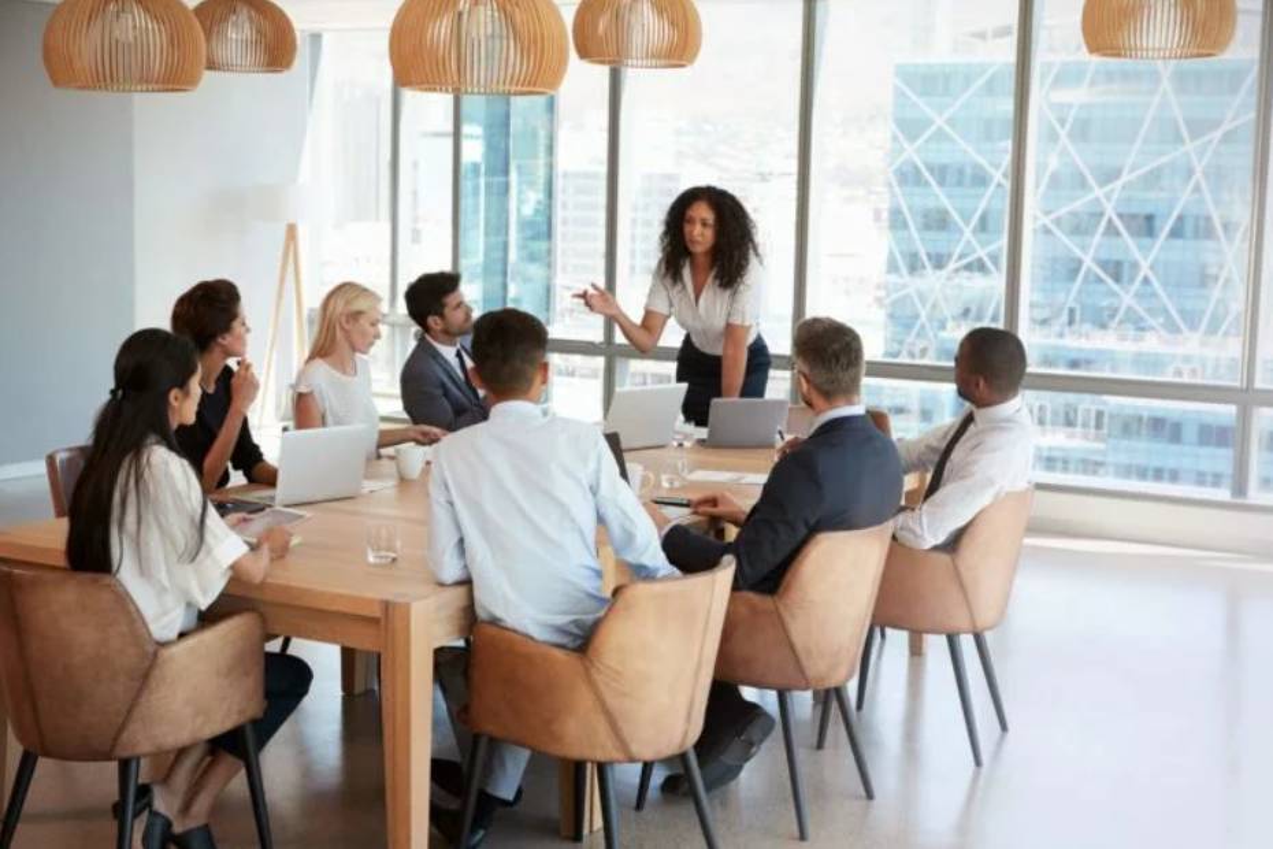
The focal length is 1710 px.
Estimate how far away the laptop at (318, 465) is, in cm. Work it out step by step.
Edge pixels: (278, 454), (373, 454)
True span: about 26.0 cm
Apparent span = 373 - 278 = 95 px
Depth = focal length * true span / apparent span = 1710 * 26.0 / 95 = 468.0 cm
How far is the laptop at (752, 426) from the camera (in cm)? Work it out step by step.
Edge pixels: (708, 422), (786, 424)
True span: about 28.2 cm
Apparent span = sqrt((786 - 708)^2 + (424 - 422)^2) = 78 px
Depth = focal length * true span / apparent span = 1710 * 28.2 / 78 = 618.2 cm
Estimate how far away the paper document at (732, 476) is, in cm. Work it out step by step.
Edge pixels: (687, 475), (766, 479)
True span: about 25.4 cm
Apparent span = sqrt((766 - 687)^2 + (479 - 475)^2) = 79 px
Depth = focal length * true span / apparent span = 1710 * 25.4 / 79 = 549.8 cm
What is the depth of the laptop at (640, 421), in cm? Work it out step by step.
Edge pixels: (605, 418), (681, 417)
True span: about 26.6 cm
Apparent span = sqrt((681 - 605)^2 + (418 - 417)^2) = 76 px
Depth = focal length * true span / apparent span = 1710 * 26.6 / 76 = 598.5 cm
